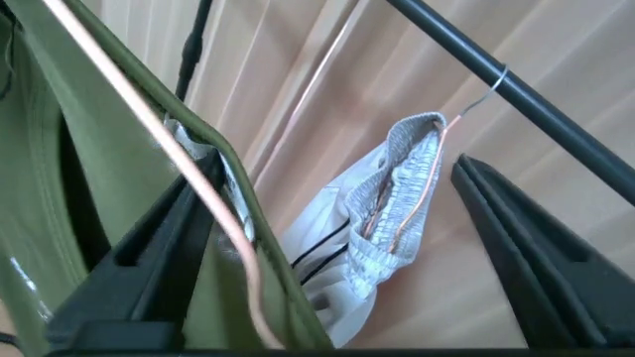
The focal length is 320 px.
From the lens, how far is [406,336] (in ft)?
2.504

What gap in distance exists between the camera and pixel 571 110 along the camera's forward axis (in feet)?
1.295

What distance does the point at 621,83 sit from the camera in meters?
0.357

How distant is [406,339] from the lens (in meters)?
0.769

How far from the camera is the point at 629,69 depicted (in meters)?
0.349

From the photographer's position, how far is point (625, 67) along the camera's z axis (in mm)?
351

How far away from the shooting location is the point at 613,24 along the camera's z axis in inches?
13.50

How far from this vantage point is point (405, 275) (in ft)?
2.259

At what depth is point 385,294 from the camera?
2.476ft
